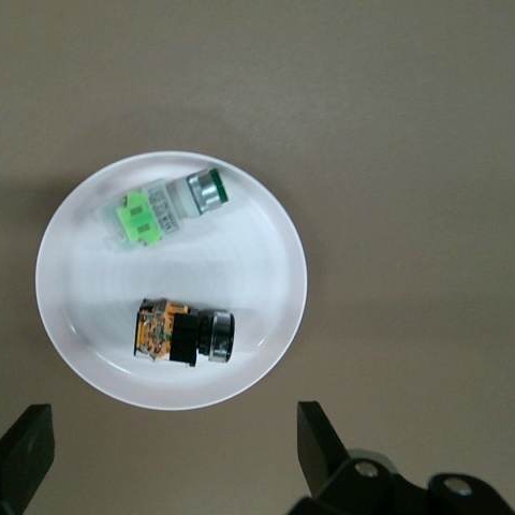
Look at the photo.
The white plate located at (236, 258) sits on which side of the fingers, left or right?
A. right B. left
A

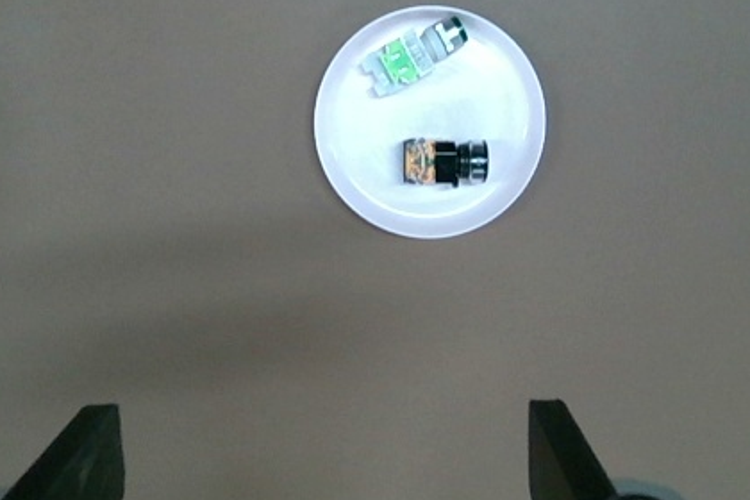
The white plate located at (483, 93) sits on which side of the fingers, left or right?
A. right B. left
A

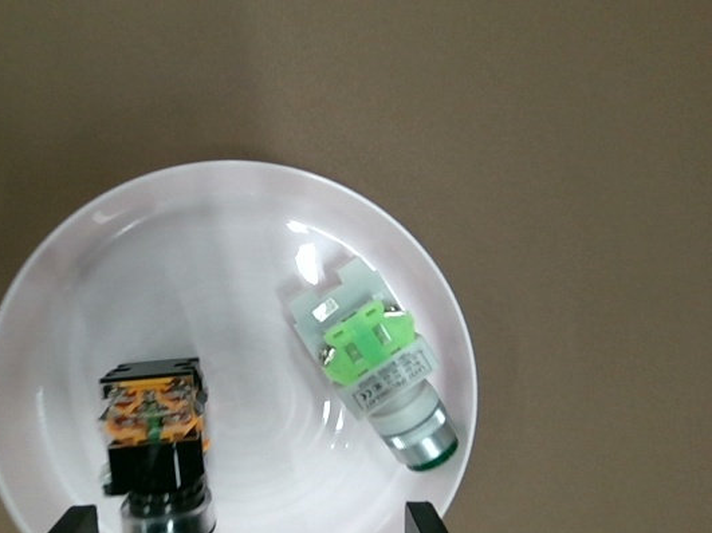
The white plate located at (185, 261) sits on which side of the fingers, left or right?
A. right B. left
B

